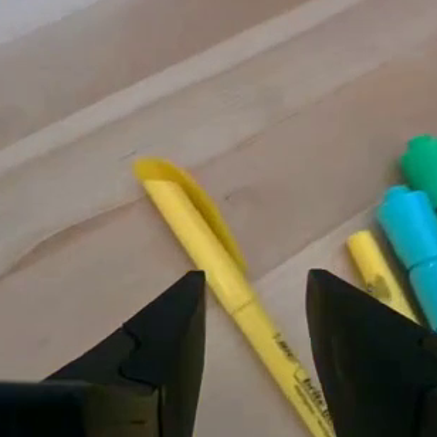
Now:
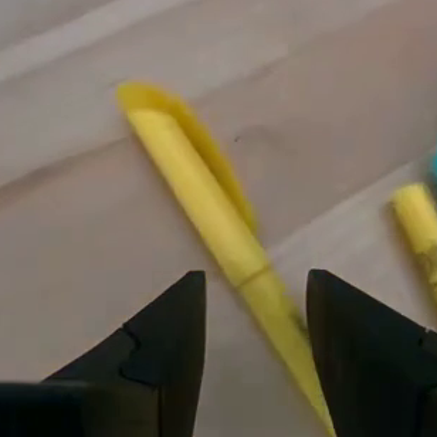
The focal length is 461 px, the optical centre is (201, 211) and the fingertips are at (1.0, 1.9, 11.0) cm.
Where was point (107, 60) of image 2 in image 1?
[122, 136]
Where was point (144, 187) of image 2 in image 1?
[156, 239]
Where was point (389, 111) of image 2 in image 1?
[342, 173]
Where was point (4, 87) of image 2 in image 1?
[42, 160]
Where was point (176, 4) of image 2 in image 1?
[175, 90]
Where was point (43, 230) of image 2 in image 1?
[78, 275]
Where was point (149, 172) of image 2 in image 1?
[160, 226]
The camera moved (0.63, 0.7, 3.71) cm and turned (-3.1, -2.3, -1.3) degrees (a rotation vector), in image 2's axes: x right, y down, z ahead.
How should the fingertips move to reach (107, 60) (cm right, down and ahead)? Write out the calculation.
In image 1: (122, 136)
Lens distortion: small
With the camera's turn undone = (122, 136) rotated by (3.1, 2.3, 1.3) degrees = (142, 109)
Disparity in y = 109 - 60 = 49 px
Pixels from centre = 109 - 211 = -102 px
Depth = (focal length × move down - pixels from centre × move ahead) / disparity = (461 × 0.7 - (-102) × 3.71) / 49 = (322.7 - (-378.42)) / 49 = 701.12 / 49 = 14.3 cm
Right of the camera = (x - centre x) × depth / focal length = (107 - 201) × 14.3 / 461 = -2.9 cm
Down from the camera = (y - centre y) × depth / focal length = (60 - 211) × 14.3 / 461 = -4.7 cm
Offset = (right, down, depth) - fingertips = (-2.9, -4.7, 14.3) - (1.0, 1.9, 11.0) = (-3.9, -6.6, 3.3) cm
Between the fingers? no
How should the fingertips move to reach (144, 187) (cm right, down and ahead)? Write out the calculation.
In image 1: (156, 239)
Lens distortion: small
With the camera's turn undone = (156, 239) rotated by (3.1, 2.3, 1.3) degrees = (174, 213)
Disparity in x = 174 - 144 = 30 px
Pixels from centre = 174 - 201 = -27 px
Depth = (focal length × move right - pixels from centre × move ahead) / disparity = (461 × 0.63 - (-27) × 3.71) / 30 = (290.43 - (-100.17)) / 30 = 390.6 / 30 = 13.0 cm
Right of the camera = (x - centre x) × depth / focal length = (144 - 201) × 13.0 / 461 = -1.6 cm
Down from the camera = (y - centre y) × depth / focal length = (187 - 211) × 13.0 / 461 = -0.7 cm
Offset = (right, down, depth) - fingertips = (-1.6, -0.7, 13.0) - (1.0, 1.9, 11.0) = (-2.6, -2.6, 2.0) cm
Between the fingers? no
